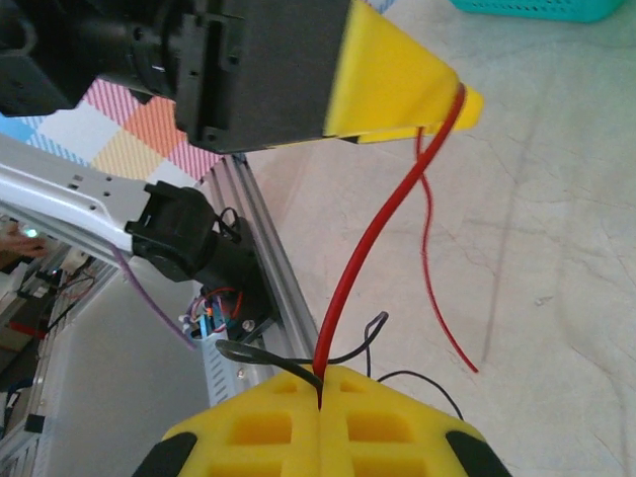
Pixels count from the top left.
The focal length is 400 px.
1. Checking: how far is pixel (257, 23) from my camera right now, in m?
0.111 m
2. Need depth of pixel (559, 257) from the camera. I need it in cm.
27.6 cm
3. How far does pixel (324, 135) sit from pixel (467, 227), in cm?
25.4 cm
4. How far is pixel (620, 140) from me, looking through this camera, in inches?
11.4 in
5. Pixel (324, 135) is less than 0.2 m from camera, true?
Yes
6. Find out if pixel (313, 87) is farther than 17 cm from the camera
No
